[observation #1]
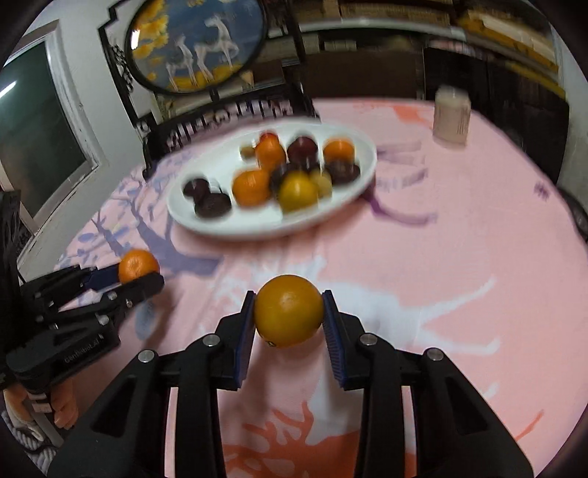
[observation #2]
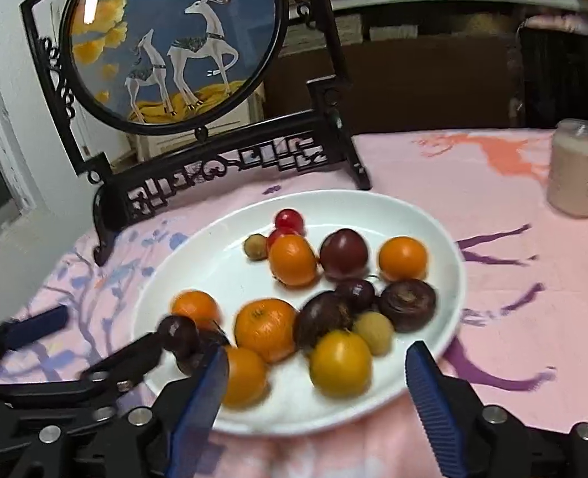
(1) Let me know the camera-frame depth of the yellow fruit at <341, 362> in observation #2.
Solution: 167 mm
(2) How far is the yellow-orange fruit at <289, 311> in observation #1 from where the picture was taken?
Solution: 101 mm
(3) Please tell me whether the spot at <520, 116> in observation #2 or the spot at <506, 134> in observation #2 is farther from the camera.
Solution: The spot at <520, 116> in observation #2
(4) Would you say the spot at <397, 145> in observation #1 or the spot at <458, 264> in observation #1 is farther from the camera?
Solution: The spot at <397, 145> in observation #1
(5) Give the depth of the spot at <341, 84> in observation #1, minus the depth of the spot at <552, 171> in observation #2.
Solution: 605 mm
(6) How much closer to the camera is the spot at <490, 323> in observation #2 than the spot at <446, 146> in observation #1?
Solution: 77 mm
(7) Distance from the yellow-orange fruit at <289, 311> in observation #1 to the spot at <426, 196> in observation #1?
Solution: 199 mm
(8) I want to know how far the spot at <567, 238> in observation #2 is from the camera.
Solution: 240 mm
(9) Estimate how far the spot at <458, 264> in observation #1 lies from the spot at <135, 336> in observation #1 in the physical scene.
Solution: 292 mm
